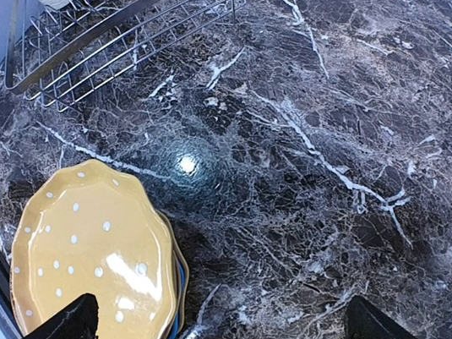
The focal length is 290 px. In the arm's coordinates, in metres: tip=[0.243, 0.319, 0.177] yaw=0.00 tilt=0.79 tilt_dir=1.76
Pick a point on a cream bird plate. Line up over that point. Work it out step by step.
Cream bird plate: pixel (92, 236)
Spot straight below the gripper: (256, 285)
Offset right in the picture: about -0.135 m
Offset up in the picture: about 0.039 m
Picture right, in the arm's axes = (cos(yaw), sin(yaw)) = (cos(0.00), sin(0.00)) = (1.000, 0.000)
Picture up, in the arm's axes = (-sin(yaw), cos(yaw)) = (0.000, 1.000)
Move = offset right * picture right + offset up * picture up = -0.135 * (1.000, 0.000) + 0.039 * (0.000, 1.000) = (-0.135, 0.039) m
Target = tip + move = (0.243, 0.319) + (-0.135, 0.039) = (0.108, 0.358) m
Length of the move = sqrt((-0.135)^2 + 0.039^2) = 0.141 m
Already lined up (within 0.02 m)? 0.141 >= 0.02, so no
